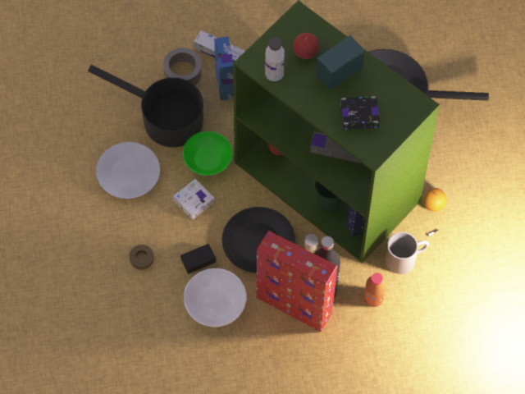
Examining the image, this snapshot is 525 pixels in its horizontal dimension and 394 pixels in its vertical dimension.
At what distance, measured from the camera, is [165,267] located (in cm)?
461.8

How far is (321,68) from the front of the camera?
422.0cm

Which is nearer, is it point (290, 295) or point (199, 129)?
point (290, 295)

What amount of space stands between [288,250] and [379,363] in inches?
16.89

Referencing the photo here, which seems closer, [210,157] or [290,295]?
[290,295]

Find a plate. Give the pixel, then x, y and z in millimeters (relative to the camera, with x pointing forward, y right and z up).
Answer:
(251, 234), at (4659, -30, -100)

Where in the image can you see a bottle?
(375, 290)

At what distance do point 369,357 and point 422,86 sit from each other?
816 mm

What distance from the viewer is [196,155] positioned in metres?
4.765

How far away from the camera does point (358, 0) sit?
196.93 inches

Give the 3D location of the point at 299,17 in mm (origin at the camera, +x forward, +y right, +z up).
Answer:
(4349, 91, 449)

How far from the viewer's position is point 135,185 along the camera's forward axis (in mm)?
4723

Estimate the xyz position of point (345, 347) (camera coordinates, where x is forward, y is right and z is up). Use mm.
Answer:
(4519, 217, -392)

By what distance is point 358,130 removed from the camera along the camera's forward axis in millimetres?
4205

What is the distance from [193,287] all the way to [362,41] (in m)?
0.908

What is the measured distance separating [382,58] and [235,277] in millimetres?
801

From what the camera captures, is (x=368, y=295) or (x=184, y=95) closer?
(x=368, y=295)

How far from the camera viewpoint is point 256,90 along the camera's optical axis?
14.809 feet

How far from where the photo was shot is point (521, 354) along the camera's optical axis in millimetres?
4515
